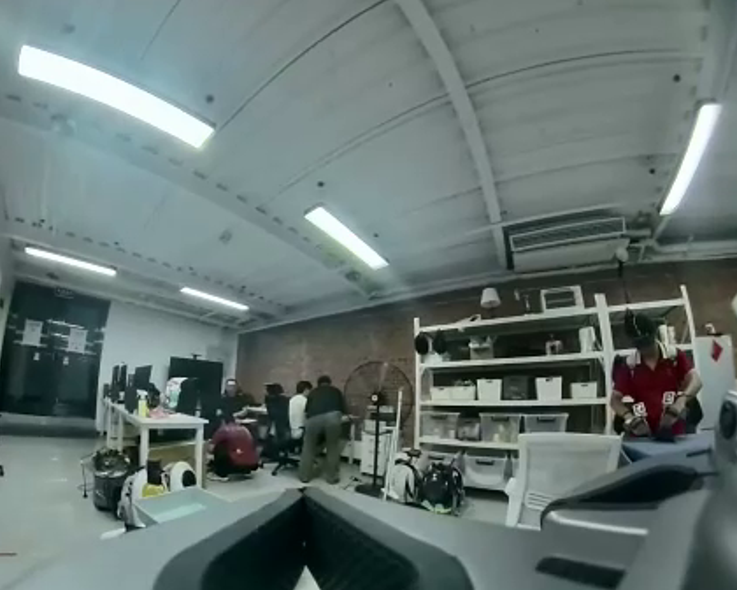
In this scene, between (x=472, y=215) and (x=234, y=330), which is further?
(x=234, y=330)

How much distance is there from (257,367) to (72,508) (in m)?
4.085

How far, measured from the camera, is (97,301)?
3152mm

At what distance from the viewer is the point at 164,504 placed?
0.295 m

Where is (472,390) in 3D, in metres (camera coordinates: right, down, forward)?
(1.118, 0.943, 2.668)

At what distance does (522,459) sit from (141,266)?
442.2 centimetres

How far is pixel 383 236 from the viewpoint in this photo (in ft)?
10.493

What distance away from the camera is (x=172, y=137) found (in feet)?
5.168

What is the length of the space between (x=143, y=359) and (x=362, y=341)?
12.936 ft

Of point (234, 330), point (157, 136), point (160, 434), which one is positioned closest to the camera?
point (157, 136)

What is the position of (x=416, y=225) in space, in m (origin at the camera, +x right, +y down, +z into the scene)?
(0.538, -0.763, 3.039)

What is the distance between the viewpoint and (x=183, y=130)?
3.974 ft

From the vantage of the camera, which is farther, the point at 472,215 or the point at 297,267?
the point at 297,267

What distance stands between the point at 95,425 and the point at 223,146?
476.8cm

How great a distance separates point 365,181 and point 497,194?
1249mm

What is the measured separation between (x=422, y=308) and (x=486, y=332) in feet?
3.644

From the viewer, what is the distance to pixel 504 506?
1.977 meters

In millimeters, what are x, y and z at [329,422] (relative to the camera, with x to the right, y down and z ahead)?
(-409, 1456, 2794)

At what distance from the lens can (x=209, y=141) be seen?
171.4cm

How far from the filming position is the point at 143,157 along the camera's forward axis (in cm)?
154.5

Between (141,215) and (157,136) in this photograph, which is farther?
(141,215)

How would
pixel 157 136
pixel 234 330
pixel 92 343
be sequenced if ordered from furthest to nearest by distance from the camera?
pixel 234 330 > pixel 92 343 > pixel 157 136

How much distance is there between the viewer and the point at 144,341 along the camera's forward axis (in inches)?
143.16
